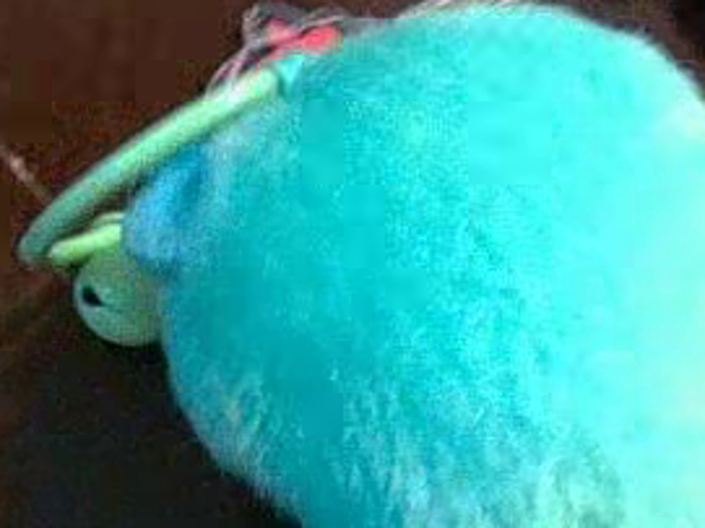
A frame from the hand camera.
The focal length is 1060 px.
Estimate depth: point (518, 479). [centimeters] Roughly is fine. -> Approximately 8 cm.
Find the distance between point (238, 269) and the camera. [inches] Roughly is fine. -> Approximately 4 in.
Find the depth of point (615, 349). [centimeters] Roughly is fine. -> Approximately 8 cm.
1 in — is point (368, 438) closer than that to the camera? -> Nope.
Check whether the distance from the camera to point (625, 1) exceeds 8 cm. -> Yep.
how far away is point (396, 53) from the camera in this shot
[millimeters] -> Approximately 95 mm.
